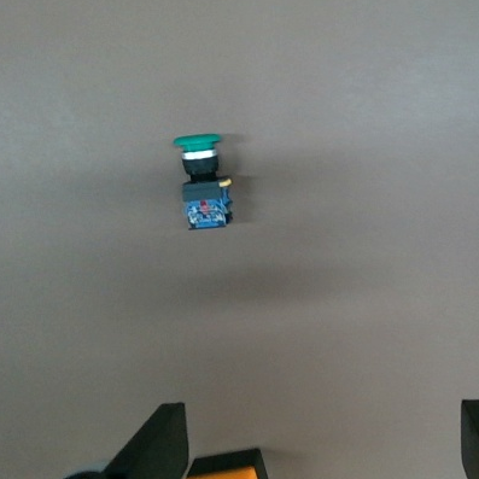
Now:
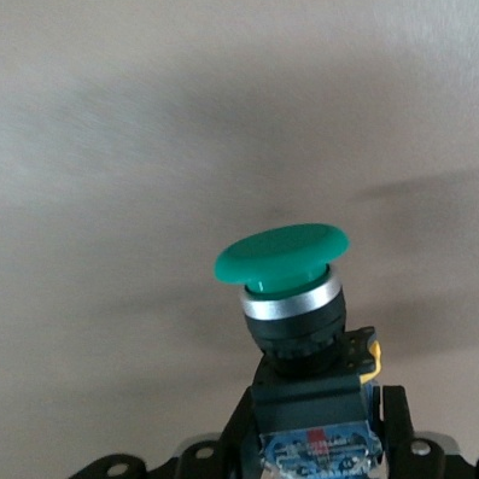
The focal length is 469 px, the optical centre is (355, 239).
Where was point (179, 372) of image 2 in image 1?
[129, 226]
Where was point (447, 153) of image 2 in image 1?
[271, 124]
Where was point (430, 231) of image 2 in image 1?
[262, 160]
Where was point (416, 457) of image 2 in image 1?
on the gripper
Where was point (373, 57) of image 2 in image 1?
[241, 79]
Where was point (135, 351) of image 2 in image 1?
[107, 212]
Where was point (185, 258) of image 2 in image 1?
[143, 162]
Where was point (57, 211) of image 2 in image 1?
[82, 131]
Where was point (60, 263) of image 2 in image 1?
[77, 158]
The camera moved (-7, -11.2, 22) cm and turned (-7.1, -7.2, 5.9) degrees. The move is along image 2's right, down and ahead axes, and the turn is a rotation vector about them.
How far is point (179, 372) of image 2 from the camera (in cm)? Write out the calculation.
Match in image 1: (129, 226)
Lens distortion: small
Corrected for the turn = (129, 226) rotated by (7.1, 7.2, -5.9) degrees = (193, 189)
Shift in y = 189 - 372 = -183 px
Pixels from centre = 189 - 239 = -50 px
Depth = (focal length * move down - pixels from centre * move ahead) / shift = (469 * (-11.2) - (-50) * 22) / (-183) = (-5252.8 - (-1100)) / (-183) = -4152.8 / (-183) = 22.7 cm
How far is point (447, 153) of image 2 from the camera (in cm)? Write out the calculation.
Match in image 1: (271, 124)
Lens distortion: small
Corrected for the turn = (271, 124) rotated by (7.1, 7.2, -5.9) degrees = (314, 69)
Shift in x = 314 - 447 = -133 px
Pixels from centre = 314 - 355 = -41 px
Depth = (focal length * move right - pixels from centre * move ahead) / shift = (469 * (-7) - (-41) * 22) / (-133) = (-3283 - (-902)) / (-133) = -2381 / (-133) = 17.9 cm
